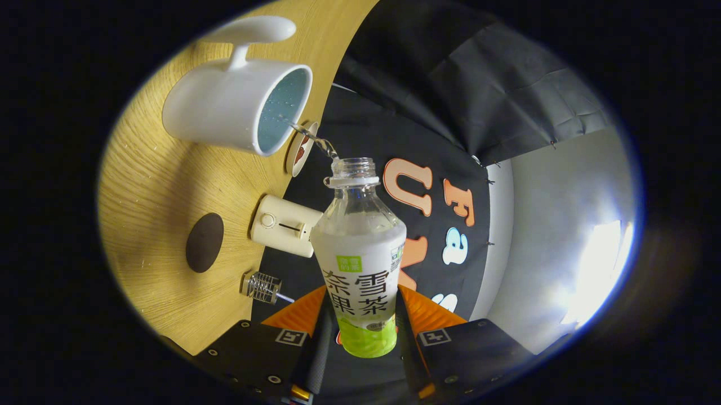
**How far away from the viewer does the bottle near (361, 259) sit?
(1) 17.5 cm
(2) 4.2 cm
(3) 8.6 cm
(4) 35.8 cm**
(3) 8.6 cm

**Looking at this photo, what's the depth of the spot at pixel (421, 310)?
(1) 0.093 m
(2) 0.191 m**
(1) 0.093 m

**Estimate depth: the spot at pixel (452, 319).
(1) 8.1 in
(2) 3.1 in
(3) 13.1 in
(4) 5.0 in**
(2) 3.1 in

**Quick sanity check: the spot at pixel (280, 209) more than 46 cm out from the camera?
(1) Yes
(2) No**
(2) No

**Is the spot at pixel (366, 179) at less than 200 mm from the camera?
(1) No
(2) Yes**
(2) Yes

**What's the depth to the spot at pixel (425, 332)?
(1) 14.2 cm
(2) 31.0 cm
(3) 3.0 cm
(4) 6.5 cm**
(4) 6.5 cm

